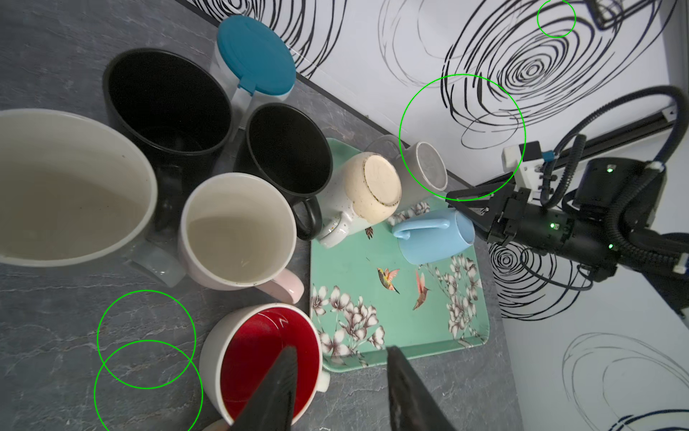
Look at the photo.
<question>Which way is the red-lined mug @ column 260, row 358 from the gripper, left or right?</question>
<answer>Left.</answer>
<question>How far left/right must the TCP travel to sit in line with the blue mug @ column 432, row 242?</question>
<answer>Right by 15.1 centimetres.</answer>
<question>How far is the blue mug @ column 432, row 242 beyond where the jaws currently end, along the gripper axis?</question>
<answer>27.1 centimetres.</answer>
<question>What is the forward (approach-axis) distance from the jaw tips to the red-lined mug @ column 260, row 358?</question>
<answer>10.0 centimetres.</answer>
